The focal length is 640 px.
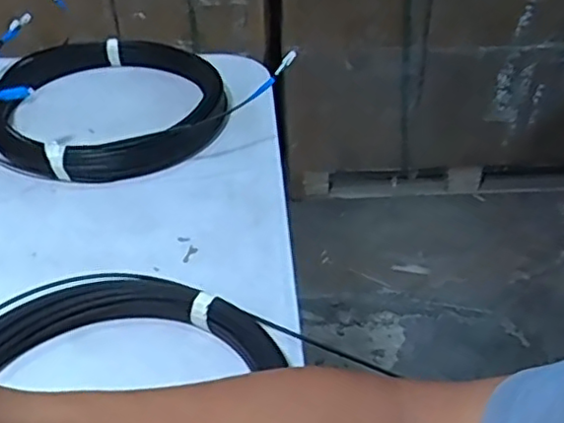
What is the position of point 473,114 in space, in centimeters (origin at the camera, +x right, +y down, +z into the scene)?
(48.7, -24.5, 161.1)

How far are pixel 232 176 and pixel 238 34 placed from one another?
865mm

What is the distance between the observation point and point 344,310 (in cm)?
147.4

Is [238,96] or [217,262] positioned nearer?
[217,262]

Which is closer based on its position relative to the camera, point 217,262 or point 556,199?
point 217,262

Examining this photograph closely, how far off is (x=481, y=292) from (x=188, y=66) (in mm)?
970

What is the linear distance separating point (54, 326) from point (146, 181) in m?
0.212

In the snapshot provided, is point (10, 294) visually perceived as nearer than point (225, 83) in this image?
Yes

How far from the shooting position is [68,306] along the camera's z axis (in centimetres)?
55.4

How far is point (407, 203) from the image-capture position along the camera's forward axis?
68.76 inches

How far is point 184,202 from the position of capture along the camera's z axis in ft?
2.243

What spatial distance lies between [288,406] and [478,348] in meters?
1.101

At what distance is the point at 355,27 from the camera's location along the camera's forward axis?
1.460m

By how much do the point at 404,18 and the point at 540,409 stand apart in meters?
1.241

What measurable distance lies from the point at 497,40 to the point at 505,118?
0.221 metres

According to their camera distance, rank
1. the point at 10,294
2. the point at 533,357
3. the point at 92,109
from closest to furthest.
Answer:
the point at 10,294 < the point at 92,109 < the point at 533,357

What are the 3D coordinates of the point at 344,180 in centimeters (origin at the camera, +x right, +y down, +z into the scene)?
(17.1, -8.3, 174.0)

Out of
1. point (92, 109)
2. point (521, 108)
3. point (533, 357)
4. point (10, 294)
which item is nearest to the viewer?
point (10, 294)

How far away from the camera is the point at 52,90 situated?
823 mm

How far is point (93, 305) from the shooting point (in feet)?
1.824

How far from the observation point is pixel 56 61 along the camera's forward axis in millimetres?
895

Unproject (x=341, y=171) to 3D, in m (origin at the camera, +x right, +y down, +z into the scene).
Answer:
(0.161, -0.108, 1.717)

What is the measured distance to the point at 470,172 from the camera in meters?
1.759
